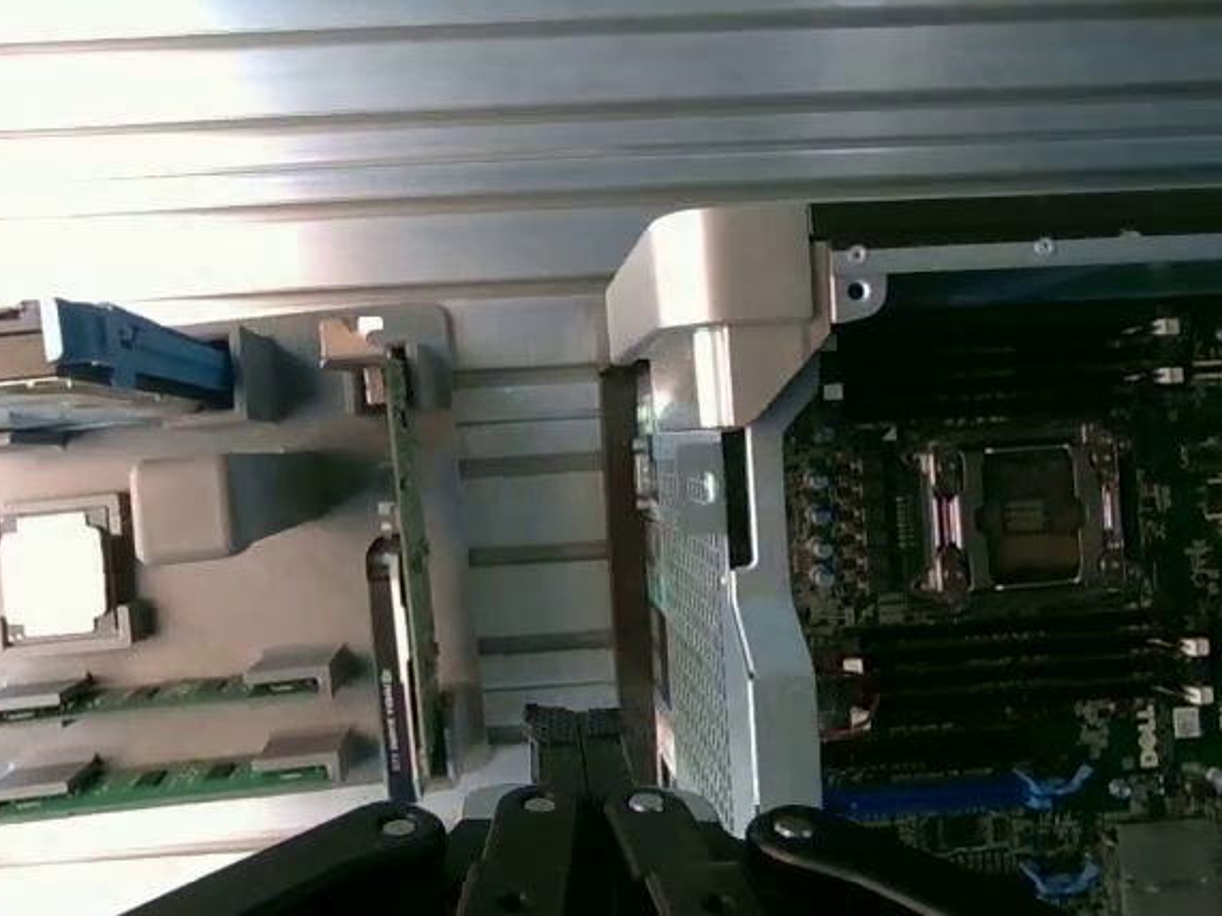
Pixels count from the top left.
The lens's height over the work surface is 37.7 centimeters.
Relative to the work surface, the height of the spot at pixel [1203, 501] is 1.7 centimeters.
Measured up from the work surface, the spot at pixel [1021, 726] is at 1.5 centimeters.
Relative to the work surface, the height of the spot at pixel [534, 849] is 28.2 centimeters.
